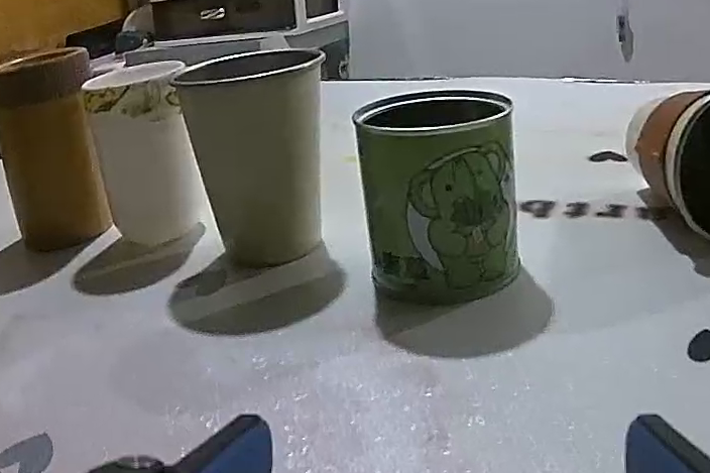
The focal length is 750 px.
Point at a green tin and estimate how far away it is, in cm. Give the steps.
Pixel: (436, 153)
Edges: (366, 206), (514, 188)
Size in pixels = √((514 − 366)² + (206 − 188)²) = 149 px
Real size ≈ 6.6 cm
Depth = focal length × real size ÷ size in pixels = 750 × 6.6 ÷ 149 = 33.2 cm
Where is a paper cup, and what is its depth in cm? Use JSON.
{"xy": [250, 107], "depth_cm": 34.3}
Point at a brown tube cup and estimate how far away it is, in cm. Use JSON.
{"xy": [48, 162], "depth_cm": 41.1}
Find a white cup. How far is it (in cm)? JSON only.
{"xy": [133, 112], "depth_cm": 38.2}
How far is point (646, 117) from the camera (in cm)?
41.3
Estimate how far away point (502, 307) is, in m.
0.330
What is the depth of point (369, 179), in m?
0.330
